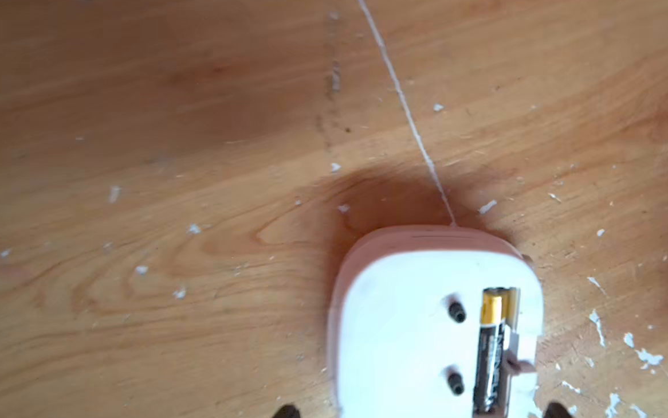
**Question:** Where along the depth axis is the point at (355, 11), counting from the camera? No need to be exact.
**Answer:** Roughly 17 cm.

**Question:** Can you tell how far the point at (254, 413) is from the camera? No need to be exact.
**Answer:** Roughly 20 cm.

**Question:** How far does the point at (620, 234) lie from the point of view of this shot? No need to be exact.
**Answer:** Roughly 18 cm.

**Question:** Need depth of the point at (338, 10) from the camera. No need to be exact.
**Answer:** Roughly 17 cm.

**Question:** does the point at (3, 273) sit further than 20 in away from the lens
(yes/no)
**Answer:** No.

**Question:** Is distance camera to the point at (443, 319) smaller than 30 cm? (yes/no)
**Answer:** Yes.

